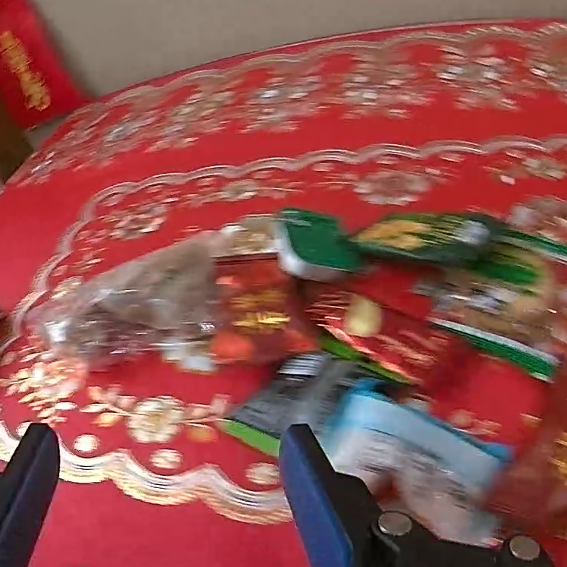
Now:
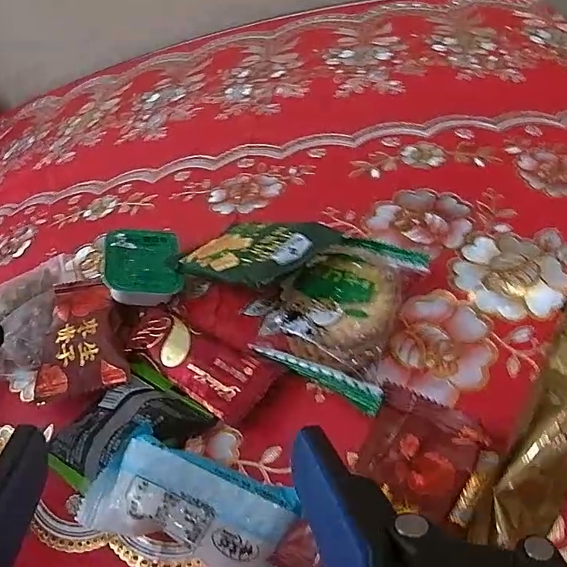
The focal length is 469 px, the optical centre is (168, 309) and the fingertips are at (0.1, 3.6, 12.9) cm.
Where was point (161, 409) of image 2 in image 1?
[362, 374]
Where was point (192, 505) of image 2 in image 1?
[424, 456]
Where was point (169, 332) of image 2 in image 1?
[349, 305]
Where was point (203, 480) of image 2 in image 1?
[433, 433]
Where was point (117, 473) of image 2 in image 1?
[342, 430]
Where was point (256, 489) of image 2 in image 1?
[474, 443]
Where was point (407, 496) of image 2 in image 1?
out of view
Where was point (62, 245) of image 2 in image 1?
[202, 223]
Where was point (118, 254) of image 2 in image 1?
[294, 230]
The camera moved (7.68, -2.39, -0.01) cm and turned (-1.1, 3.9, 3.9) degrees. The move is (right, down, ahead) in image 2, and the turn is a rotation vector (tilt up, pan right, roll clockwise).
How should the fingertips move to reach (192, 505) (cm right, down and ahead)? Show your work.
Same point in image 1: (424, 456)
Lens distortion: too large to triangulate
Depth ≈ 15.2 cm
Right of the camera ≈ 0.8 cm
Down from the camera ≈ 6.8 cm
From the fingertips = (right, down, depth) − fingertips = (0.8, 6.8, 15.2) − (0.1, 3.6, 12.9) = (0.7, 3.2, 2.3) cm
Between the fingers? no
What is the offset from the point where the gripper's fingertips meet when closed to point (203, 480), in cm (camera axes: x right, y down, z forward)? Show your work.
Same point in image 1: (433, 433)
Lens distortion: too large to triangulate
Depth ≈ 15.7 cm
Right of the camera ≈ 1.2 cm
Down from the camera ≈ 6.0 cm
From the fingertips = (right, down, depth) − fingertips = (1.2, 6.0, 15.7) − (0.1, 3.6, 12.9) = (1.1, 2.4, 2.8) cm
Between the fingers? no
